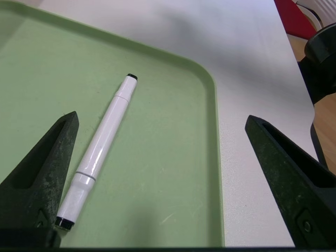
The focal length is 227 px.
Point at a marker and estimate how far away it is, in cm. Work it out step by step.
Location: (98, 148)
Opposite edges: (88, 147), (106, 156)
Span in the image = sqrt((106 - 88)^2 + (156 - 147)^2) = 20 px
Physical span ≈ 1.6 cm
Depth = focal length * physical span / span in the image = 227 * 1.6 / 20 = 18.2 cm
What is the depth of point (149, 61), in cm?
26.8
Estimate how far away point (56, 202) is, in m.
0.090
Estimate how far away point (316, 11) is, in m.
1.178
